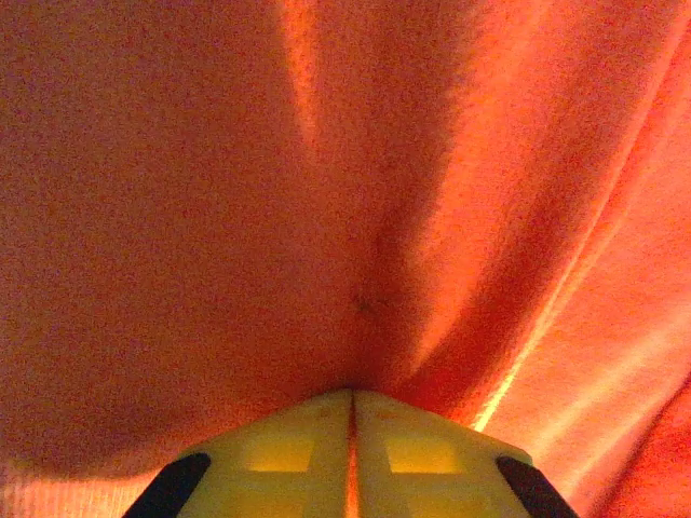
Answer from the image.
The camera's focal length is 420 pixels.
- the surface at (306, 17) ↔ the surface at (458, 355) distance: 7.3 centimetres
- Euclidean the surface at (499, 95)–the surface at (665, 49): 3.3 centimetres
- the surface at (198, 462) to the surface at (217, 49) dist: 6.2 centimetres
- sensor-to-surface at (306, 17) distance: 6.2 centimetres
